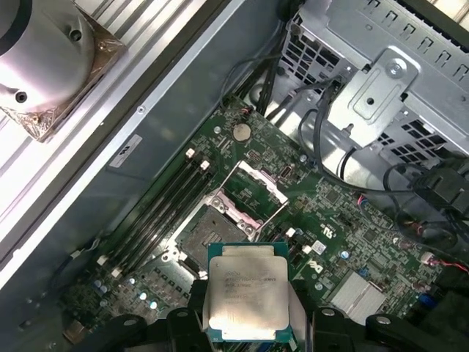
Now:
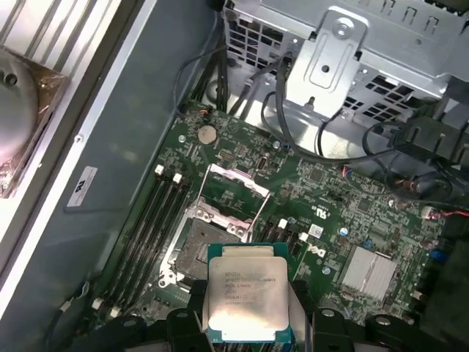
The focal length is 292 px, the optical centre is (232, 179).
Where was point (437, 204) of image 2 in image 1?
[439, 252]
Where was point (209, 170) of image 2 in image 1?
[238, 166]
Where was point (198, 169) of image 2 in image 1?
[225, 162]
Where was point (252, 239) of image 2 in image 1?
[258, 239]
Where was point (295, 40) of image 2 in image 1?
[349, 68]
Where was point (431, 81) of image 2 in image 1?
[465, 138]
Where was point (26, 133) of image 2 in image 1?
[75, 87]
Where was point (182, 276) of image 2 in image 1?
[184, 255]
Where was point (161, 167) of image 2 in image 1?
[192, 151]
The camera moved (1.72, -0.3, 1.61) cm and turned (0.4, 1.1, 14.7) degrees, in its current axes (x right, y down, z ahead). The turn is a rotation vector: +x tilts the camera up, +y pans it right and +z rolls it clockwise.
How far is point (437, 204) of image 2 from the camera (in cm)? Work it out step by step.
In image 1: (439, 252)
Lens distortion: small
With the camera's turn undone = (439, 252) rotated by (-0.4, -1.1, -14.7) degrees = (443, 200)
Parallax in x = 443 - 437 = 6 px, too small to triangulate
Depth by eye ≈ 29.8 cm
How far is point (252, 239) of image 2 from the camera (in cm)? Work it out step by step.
In image 1: (258, 239)
Lens distortion: small
With the camera's turn undone = (258, 239) rotated by (-0.4, -1.1, -14.7) degrees = (267, 233)
Parallax in x = 267 - 252 = 15 px
Pixels from centre = 267 - 232 = 35 px
Depth = (focal length · move right - pixels from centre · move ahead) / parallax = (292 · 1.72 - 35 · 1.61) / 15 = (502.24 - 56.35) / 15 = 445.89 / 15 = 29.7 cm
